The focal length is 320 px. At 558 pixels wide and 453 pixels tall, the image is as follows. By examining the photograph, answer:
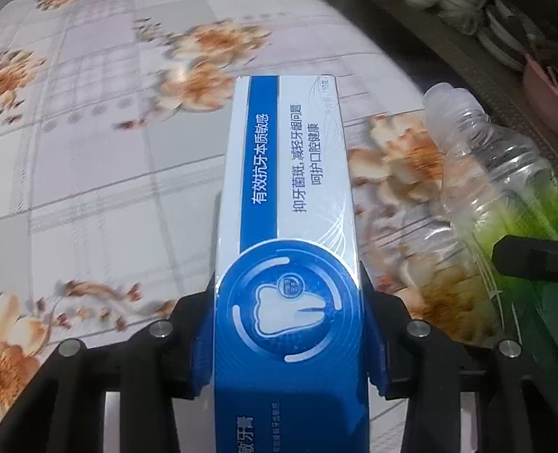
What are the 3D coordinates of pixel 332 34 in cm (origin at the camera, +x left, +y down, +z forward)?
(-6.1, -22.0, 31.4)

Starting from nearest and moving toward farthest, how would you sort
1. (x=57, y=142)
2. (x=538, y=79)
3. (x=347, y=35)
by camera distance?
(x=57, y=142)
(x=347, y=35)
(x=538, y=79)

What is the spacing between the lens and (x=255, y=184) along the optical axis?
11.0 centimetres

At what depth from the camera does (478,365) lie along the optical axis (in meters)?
0.067

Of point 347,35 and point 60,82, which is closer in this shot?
point 60,82

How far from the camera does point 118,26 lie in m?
0.292

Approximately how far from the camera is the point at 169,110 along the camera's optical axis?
0.228m

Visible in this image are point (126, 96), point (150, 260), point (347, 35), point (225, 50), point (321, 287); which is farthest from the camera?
point (347, 35)

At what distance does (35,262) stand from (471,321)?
0.912ft

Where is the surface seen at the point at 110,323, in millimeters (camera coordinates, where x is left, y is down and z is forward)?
(92, 55, 151)

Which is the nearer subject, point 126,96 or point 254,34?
point 126,96

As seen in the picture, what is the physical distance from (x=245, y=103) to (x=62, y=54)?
0.303 metres

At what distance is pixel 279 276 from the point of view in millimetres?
99

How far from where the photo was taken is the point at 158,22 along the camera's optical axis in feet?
0.984

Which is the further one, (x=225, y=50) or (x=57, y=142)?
(x=225, y=50)

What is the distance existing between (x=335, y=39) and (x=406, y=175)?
0.195m

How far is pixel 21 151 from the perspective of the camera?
0.192 m

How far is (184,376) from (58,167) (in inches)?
7.93

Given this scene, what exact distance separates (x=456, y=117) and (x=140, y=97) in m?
0.238

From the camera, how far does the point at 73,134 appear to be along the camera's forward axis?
0.678ft

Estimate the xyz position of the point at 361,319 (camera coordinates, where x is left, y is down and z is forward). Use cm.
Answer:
(-2.5, 3.0, 9.4)

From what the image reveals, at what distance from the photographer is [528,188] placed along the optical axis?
0.117 m

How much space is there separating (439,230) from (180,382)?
192 mm
